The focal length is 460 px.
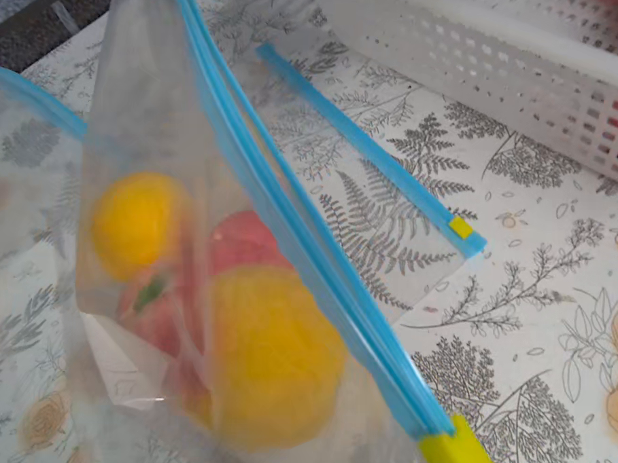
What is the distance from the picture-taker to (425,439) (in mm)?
91

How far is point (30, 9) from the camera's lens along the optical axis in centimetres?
49.3

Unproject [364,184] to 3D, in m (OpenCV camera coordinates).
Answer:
(0.039, -0.030, 0.320)

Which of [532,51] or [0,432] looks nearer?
[532,51]

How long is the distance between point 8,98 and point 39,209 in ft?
0.512

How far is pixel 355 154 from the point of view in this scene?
33.5 centimetres

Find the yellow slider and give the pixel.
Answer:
(457, 457)

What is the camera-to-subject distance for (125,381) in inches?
11.27

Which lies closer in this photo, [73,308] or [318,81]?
[73,308]

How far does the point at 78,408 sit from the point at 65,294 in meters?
0.081

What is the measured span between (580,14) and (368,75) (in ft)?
0.541

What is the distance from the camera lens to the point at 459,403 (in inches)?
9.43

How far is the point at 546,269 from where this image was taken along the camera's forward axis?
0.264 meters

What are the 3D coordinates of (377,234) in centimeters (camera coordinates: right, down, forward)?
(4.5, 0.2, 29.9)

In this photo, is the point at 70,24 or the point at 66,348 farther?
the point at 70,24

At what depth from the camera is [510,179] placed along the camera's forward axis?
29.8 cm

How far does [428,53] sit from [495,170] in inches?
3.36

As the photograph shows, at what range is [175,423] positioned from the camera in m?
0.267

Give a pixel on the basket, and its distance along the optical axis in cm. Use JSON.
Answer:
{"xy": [472, 13], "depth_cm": 23.0}
